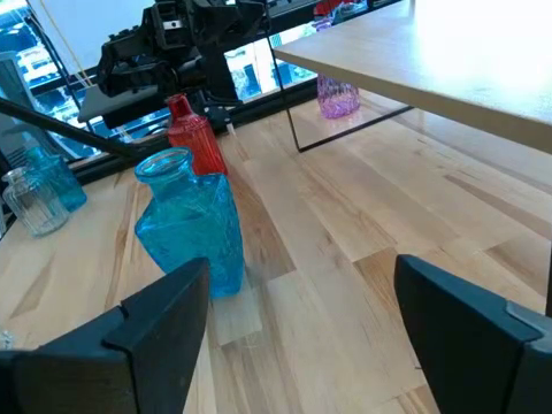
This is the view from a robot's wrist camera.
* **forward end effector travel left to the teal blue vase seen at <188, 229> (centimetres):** 16.4
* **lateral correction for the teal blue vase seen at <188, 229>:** left
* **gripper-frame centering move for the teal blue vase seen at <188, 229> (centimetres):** left: 7.2, down: 5.9
